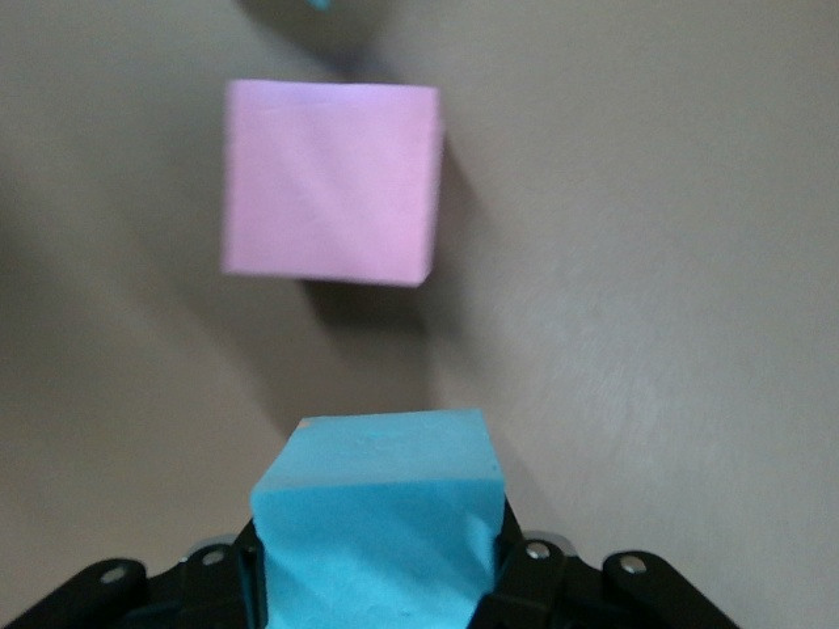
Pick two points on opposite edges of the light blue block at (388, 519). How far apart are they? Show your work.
Real size ≈ 6.0 cm
Edges: (254, 519), (501, 519)
Size in pixels = 501 - 254 = 247 px
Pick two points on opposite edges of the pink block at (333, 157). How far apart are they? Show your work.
Real size ≈ 5.8 cm
Edges: (329, 278), (336, 84)
Size in pixels = √((336 - 329)² + (278 - 84)²) = 194 px
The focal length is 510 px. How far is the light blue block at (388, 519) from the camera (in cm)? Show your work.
Distance from the camera = focal length × real size / size in pixels = 510 × 6.0 / 247 = 12.4 cm
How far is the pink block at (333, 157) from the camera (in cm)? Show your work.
Distance from the camera = focal length × real size / size in pixels = 510 × 5.8 / 194 = 15.2 cm
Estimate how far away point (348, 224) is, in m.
0.157
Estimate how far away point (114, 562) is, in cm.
10.7
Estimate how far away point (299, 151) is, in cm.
15.5
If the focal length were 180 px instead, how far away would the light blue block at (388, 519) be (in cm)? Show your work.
Distance from the camera = focal length × real size / size in pixels = 180 × 6.0 / 247 = 4.4 cm
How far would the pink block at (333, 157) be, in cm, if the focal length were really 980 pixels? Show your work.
Distance from the camera = focal length × real size / size in pixels = 980 × 5.8 / 194 = 29.3 cm
